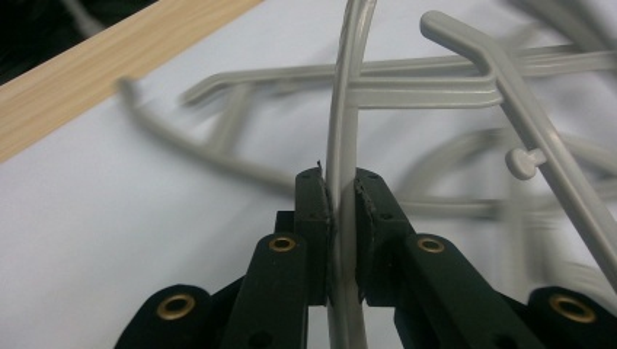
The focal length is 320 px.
1. How far is the surface at x=207, y=26 from where the picture was taken?
a. 5.6 cm
b. 58.9 cm
c. 12.2 cm
d. 26.9 cm
d
2. Is the surface at x=344, y=279 in front of the surface at x=405, y=151, as seen from the camera?
a. No
b. Yes
b
3. What depth does the camera see the surface at x=31, y=101 at?
a. 16.7 cm
b. 23.8 cm
b
4. Please estimate how far the surface at x=405, y=151 lies from the surface at x=120, y=143.
a. 63.1 cm
b. 40.7 cm
c. 26.2 cm
d. 16.9 cm
d
5. Say the depth of the surface at x=120, y=143.
a. 9.2 cm
b. 4.5 cm
c. 19.0 cm
d. 39.1 cm
c
